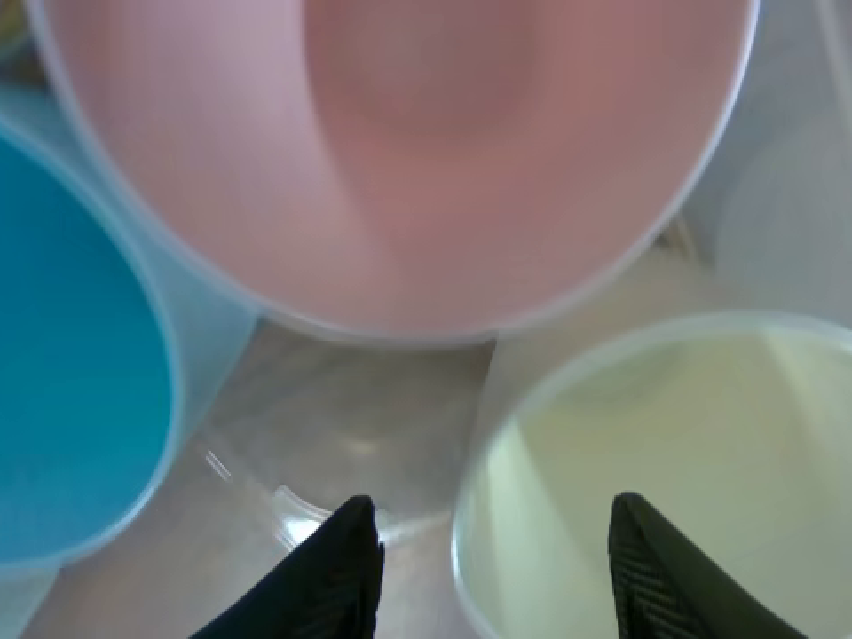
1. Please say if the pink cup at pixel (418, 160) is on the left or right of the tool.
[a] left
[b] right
a
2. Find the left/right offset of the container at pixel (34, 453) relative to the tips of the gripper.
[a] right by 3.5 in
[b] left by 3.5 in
b
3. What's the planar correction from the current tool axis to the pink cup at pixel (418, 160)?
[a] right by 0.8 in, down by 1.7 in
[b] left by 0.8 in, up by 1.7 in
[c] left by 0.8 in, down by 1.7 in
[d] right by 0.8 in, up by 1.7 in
b
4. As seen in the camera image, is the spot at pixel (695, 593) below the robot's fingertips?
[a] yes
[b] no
a
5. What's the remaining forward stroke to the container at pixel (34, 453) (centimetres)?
1.5 cm
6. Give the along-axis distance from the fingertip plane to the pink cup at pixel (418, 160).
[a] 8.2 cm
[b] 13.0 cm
a
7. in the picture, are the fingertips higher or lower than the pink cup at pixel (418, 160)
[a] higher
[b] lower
b
